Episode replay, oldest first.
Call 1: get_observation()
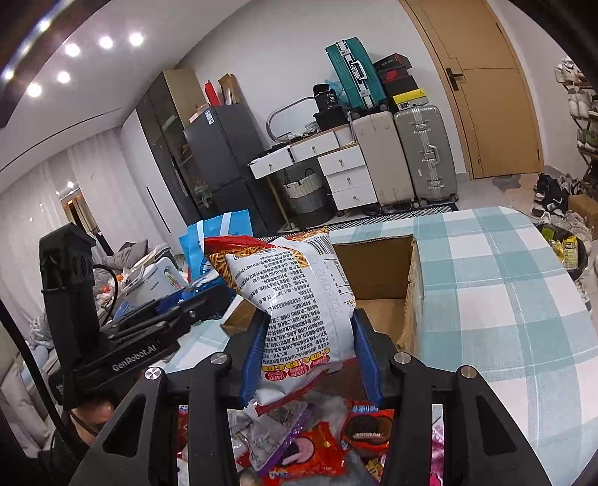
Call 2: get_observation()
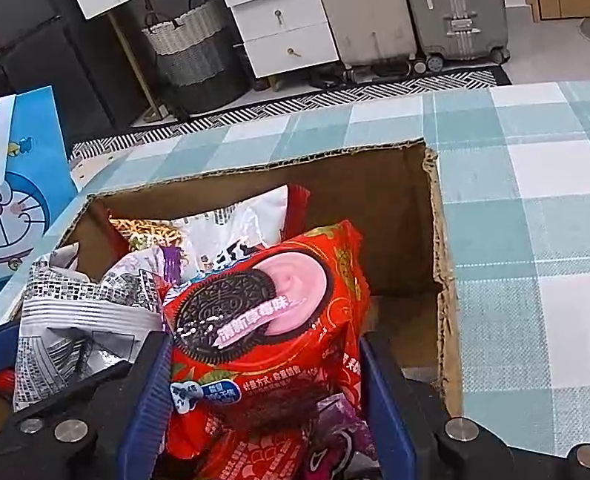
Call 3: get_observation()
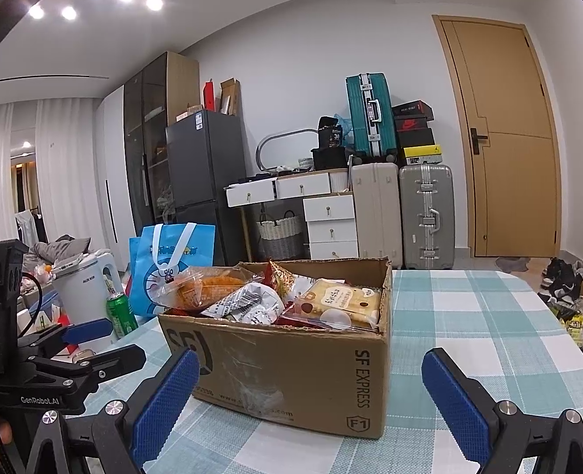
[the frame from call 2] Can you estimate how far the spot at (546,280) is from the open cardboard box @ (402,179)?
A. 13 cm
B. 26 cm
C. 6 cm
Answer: A.
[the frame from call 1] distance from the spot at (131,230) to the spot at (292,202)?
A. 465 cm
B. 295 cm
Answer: B.
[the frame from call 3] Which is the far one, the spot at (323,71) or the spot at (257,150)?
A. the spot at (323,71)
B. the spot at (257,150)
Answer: B.
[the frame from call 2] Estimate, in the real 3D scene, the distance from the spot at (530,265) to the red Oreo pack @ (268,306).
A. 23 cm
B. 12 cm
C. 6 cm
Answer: A.
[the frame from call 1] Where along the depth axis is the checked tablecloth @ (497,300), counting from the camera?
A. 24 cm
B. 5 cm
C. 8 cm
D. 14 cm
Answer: A.
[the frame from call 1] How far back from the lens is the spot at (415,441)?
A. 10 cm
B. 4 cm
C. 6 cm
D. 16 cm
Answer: B.
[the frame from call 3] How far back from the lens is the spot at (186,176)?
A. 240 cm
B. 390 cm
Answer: A.
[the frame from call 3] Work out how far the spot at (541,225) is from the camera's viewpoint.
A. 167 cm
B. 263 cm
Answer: A.
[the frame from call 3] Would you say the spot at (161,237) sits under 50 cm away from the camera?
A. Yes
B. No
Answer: B.
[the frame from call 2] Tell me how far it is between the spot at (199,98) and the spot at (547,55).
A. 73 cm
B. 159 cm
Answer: B.
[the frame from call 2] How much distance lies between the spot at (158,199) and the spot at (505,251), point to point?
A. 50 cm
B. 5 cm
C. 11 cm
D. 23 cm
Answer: D.
